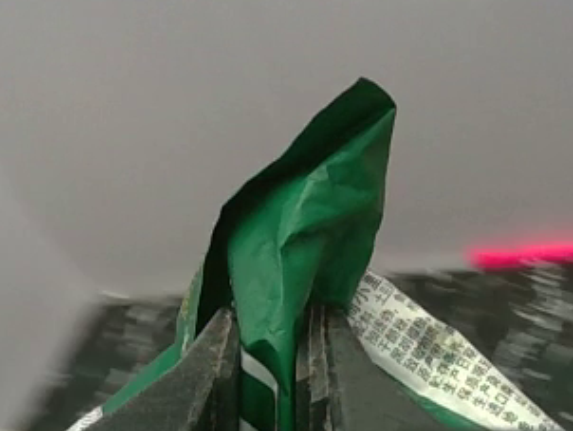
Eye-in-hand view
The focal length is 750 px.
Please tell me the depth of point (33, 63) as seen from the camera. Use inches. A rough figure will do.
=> about 33 in
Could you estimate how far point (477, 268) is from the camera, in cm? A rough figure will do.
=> about 78 cm
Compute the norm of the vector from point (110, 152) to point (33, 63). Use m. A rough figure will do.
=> about 0.13 m
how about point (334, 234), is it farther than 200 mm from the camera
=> nope
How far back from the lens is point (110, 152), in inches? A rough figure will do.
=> about 35 in
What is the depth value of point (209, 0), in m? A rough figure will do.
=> about 0.72 m
